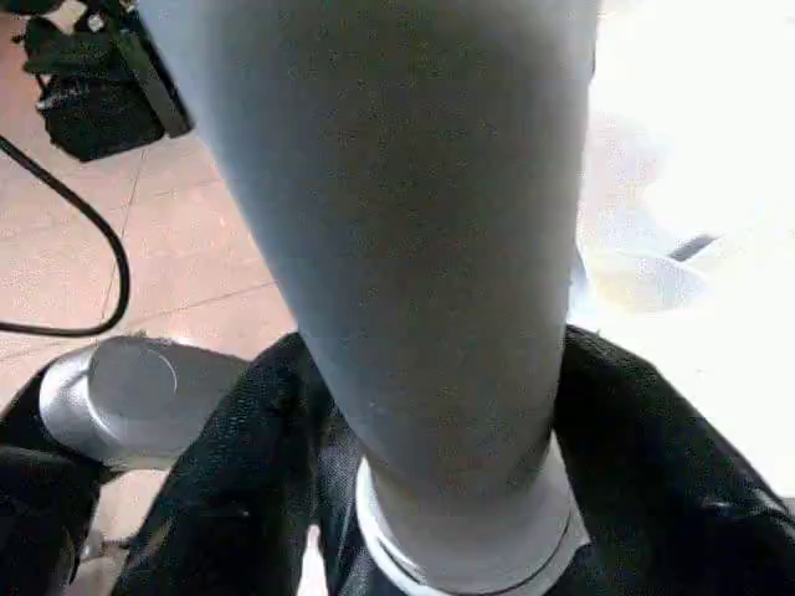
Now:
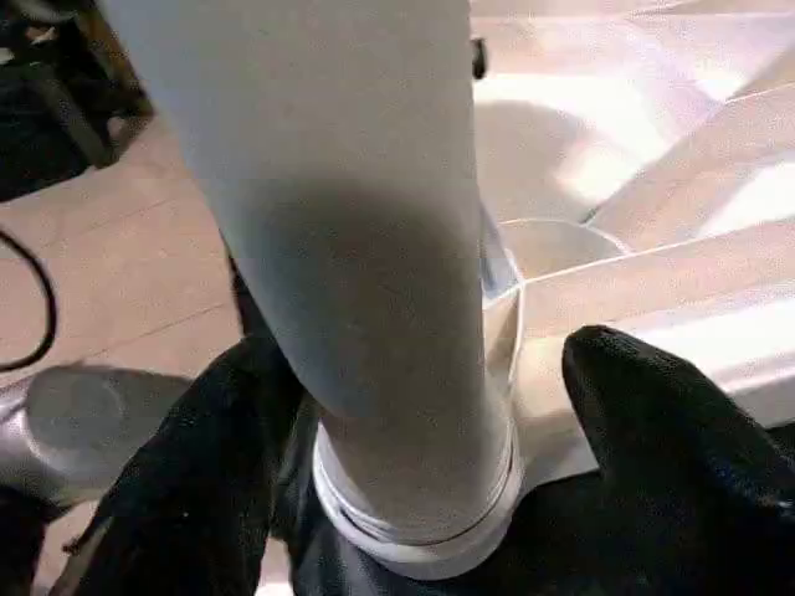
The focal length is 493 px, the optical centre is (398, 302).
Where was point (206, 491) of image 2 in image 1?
on the gripper
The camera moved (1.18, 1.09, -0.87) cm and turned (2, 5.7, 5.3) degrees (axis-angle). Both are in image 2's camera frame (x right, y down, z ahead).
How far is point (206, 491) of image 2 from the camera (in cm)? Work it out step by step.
In image 1: it moves with the camera, so can't triangulate
Estimated depth ≈ 6.2 cm
